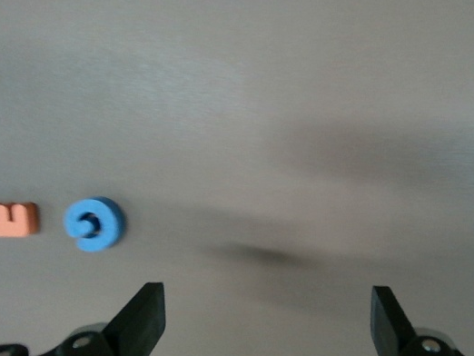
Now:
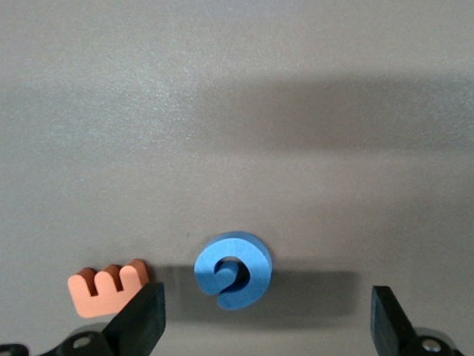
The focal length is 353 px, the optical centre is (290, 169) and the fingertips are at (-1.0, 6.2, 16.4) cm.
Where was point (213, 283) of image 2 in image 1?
[75, 229]
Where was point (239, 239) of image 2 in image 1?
[100, 202]
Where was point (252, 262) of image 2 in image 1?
[104, 219]
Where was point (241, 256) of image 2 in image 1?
[97, 214]
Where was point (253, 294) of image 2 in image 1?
[101, 242]
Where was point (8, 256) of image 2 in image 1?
out of view
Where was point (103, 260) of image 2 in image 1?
[6, 197]
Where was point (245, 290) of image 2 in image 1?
[96, 238]
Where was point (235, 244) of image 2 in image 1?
[96, 205]
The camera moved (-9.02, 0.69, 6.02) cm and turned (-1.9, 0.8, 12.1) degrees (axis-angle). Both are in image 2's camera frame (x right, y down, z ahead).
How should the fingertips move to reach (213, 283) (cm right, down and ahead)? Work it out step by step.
Match in image 1: (75, 229)
Lens distortion: small
With the camera's turn undone = (75, 229) rotated by (1.9, -0.8, -12.1) degrees = (86, 262)
Disparity in x = 86 − 213 = -127 px
Pixels from centre = 86 − 290 = -204 px
Depth = (focal length × move right − pixels from centre × move ahead) / disparity = (353 × (-9.02) − (-204) × 6.02) / (-127) = (-3184.06 − (-1228.08)) / (-127) = -1955.98 / (-127) = 15.4 cm
Right of the camera = (x − centre x) × depth / focal length = (213 − 290) × 15.4 / 353 = -3.4 cm
Down from the camera = (y − centre y) × depth / focal length = (283 − 169) × 15.4 / 353 = 5.0 cm
From the fingertips = (right, down, depth) − fingertips = (-3.4, 5.0, 15.4) − (-1.0, 6.2, 16.4) = (-2.4, -1.2, -1.0) cm
Between the fingers? maybe
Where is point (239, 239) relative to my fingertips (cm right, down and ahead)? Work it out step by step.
Match in image 1: (100, 202)
Lens distortion: small
With the camera's turn undone = (100, 202) rotated by (1.9, -0.8, -12.1) degrees = (104, 230)
Disparity in x = 104 − 239 = -135 px
Pixels from centre = 104 − 290 = -186 px
Depth = (focal length × move right − pixels from centre × move ahead) / disparity = (353 × (-9.02) − (-186) × 6.02) / (-135) = (-3184.06 − (-1119.72)) / (-135) = -2064.34 / (-135) = 15.3 cm
Right of the camera = (x − centre x) × depth / focal length = (239 − 290) × 15.3 / 353 = -2.2 cm
Down from the camera = (y − centre y) × depth / focal length = (239 − 169) × 15.3 / 353 = 3.0 cm
From the fingertips = (right, down, depth) − fingertips = (-2.2, 3.0, 15.3) − (-1.0, 6.2, 16.4) = (-1.2, -3.2, -1.1) cm
Between the fingers? no
